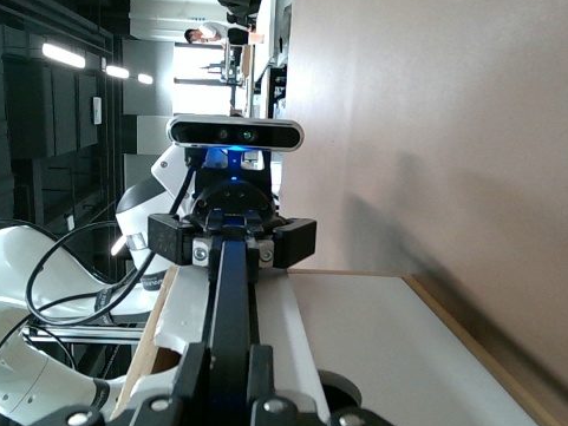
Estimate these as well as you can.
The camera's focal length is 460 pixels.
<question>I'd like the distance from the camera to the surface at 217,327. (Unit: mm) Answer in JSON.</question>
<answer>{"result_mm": 167}</answer>
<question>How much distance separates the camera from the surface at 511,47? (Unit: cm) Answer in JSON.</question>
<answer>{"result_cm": 27.4}</answer>
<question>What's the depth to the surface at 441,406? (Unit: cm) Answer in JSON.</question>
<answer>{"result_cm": 21.5}</answer>
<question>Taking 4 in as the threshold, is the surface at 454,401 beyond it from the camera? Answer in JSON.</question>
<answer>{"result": true}</answer>
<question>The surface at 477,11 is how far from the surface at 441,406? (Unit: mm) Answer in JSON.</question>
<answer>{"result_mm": 254}</answer>
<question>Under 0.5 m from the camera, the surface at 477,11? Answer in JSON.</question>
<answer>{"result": true}</answer>
